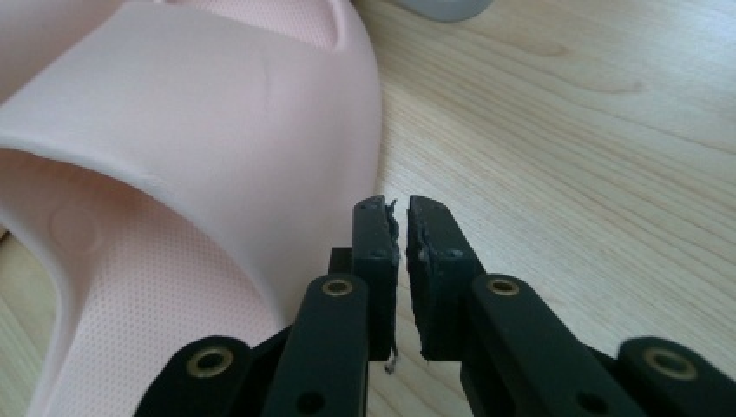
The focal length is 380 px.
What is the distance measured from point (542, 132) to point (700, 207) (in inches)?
2.40

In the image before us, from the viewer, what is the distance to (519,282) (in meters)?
0.073

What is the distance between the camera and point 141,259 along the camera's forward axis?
15.6cm

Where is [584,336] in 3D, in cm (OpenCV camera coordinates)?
(7.5, 4.3, 12.8)

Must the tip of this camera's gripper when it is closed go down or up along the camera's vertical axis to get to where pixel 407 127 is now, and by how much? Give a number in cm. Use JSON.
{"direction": "up", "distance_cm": 4.3}

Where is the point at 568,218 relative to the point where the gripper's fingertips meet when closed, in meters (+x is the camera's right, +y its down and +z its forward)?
(0.067, -0.005, 0.029)

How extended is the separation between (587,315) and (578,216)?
0.036m

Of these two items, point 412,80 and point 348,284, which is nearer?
point 348,284

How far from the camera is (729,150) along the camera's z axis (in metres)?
0.141

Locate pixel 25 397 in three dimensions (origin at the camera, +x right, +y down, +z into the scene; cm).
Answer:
(-13.5, 7.4, 14.9)

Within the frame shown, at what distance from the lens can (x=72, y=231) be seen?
15.1 centimetres

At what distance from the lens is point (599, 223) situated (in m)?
0.139

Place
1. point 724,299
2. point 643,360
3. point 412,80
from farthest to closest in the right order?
point 412,80 > point 724,299 > point 643,360

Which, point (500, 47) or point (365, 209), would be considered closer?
point (365, 209)

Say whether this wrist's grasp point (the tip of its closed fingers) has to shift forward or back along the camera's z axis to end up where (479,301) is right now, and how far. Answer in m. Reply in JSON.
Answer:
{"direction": "back", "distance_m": 0.044}

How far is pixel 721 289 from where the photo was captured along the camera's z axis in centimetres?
12.7

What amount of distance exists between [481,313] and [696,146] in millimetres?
138

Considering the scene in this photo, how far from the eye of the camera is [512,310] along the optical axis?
0.065 m

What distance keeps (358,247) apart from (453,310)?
23 mm

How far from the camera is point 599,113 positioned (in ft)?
0.501

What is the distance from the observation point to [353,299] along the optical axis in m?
0.068

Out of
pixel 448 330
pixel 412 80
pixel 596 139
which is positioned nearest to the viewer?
pixel 448 330

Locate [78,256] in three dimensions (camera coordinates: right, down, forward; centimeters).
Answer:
(-11.8, 1.9, 15.3)

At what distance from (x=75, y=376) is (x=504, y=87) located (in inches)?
8.29

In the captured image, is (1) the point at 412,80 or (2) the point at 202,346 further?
(1) the point at 412,80

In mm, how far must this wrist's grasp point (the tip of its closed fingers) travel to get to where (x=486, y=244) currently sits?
47

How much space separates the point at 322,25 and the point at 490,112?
3.31 inches
